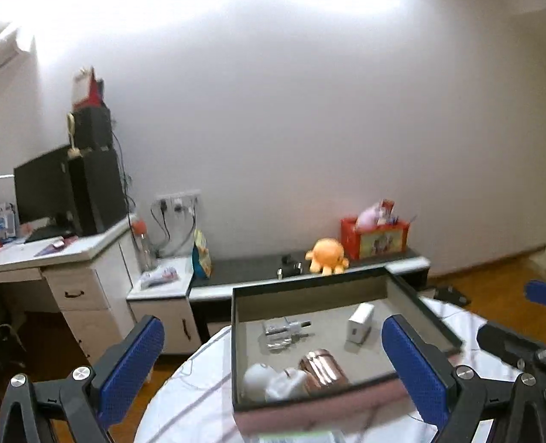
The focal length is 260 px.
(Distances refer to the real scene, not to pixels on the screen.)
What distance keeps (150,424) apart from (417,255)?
1.40 m

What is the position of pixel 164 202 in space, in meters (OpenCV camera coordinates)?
(-0.566, -0.105, 1.304)

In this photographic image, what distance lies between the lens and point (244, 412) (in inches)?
8.09

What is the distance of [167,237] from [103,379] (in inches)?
55.01

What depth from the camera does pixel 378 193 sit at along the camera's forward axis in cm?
143.3

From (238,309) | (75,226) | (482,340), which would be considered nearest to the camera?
(482,340)

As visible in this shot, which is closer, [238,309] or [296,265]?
[238,309]

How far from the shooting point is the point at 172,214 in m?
1.32

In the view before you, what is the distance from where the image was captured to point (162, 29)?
1.05 m

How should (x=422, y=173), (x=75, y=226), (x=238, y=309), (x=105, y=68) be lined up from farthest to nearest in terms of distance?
(x=422, y=173)
(x=105, y=68)
(x=75, y=226)
(x=238, y=309)

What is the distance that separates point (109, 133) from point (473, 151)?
2253 millimetres

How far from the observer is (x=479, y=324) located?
1.039ft

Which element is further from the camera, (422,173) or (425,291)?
(422,173)

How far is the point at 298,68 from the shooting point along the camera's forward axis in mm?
1202

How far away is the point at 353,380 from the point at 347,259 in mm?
1074

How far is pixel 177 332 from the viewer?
1.09 m

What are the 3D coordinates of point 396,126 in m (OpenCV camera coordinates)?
(0.712, -0.562, 1.336)

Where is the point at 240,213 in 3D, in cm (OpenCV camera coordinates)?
(-16.9, -4.1, 138.0)

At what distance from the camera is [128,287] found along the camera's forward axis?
1064 mm

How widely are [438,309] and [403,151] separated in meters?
1.25

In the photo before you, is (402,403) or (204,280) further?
(204,280)

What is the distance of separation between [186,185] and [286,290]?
40.86 inches

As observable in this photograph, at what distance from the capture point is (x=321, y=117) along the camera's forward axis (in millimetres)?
1284
